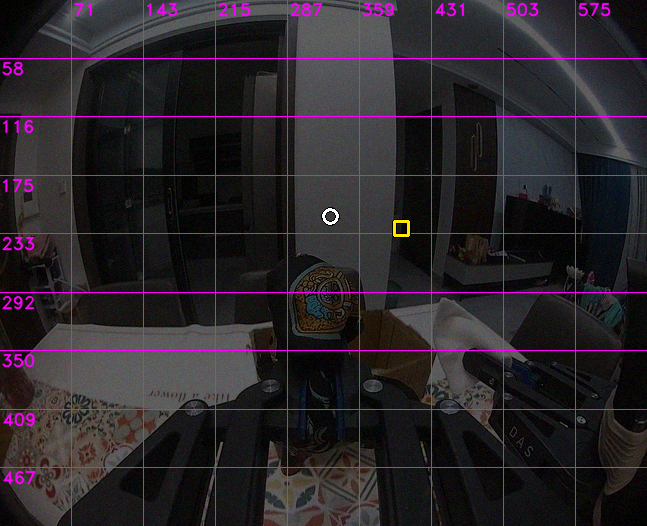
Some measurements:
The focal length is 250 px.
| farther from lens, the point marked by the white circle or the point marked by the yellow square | The point marked by the yellow square. |
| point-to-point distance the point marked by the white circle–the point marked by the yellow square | 251 centimeters. |
